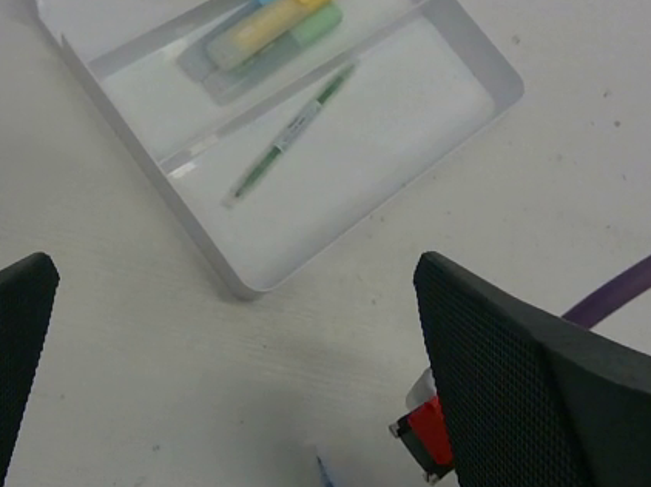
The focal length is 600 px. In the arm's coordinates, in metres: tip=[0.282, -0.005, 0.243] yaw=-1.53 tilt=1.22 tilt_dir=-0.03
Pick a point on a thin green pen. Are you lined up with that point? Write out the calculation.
Thin green pen: at (315, 107)
Going straight down, the gripper lands at: (164, 375)
Gap right in the image: about 0.097 m
Gap up in the image: about 0.186 m
Image right, in the arm's axes = (cos(yaw), sin(yaw)) = (cos(-1.53), sin(-1.53)) = (0.041, -0.999)
Image up, in the arm's axes = (-sin(yaw), cos(yaw)) = (0.999, 0.041)
Move = gap right * image right + gap up * image up = 0.097 * (0.041, -0.999) + 0.186 * (0.999, 0.041) = (0.190, -0.089) m
Goal = tip + move = (0.282, -0.005) + (0.190, -0.089) = (0.472, -0.094) m
Distance to move = sqrt(0.190^2 + (-0.089)^2) = 0.210 m
Lined up (within 0.02 m)? 0.210 >= 0.02, so no
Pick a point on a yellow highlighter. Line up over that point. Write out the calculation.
Yellow highlighter: at (273, 19)
Going straight down, the gripper lands at: (164, 375)
Gap right in the image: about 0.059 m
Gap up in the image: about 0.233 m
Image right, in the arm's axes = (cos(yaw), sin(yaw)) = (cos(-1.53), sin(-1.53)) = (0.041, -0.999)
Image up, in the arm's axes = (-sin(yaw), cos(yaw)) = (0.999, 0.041)
Move = gap right * image right + gap up * image up = 0.059 * (0.041, -0.999) + 0.233 * (0.999, 0.041) = (0.235, -0.049) m
Goal = tip + move = (0.282, -0.005) + (0.235, -0.049) = (0.517, -0.054) m
Distance to move = sqrt(0.235^2 + (-0.049)^2) = 0.240 m
Lined up before moving (within 0.02 m)? 0.240 >= 0.02, so no
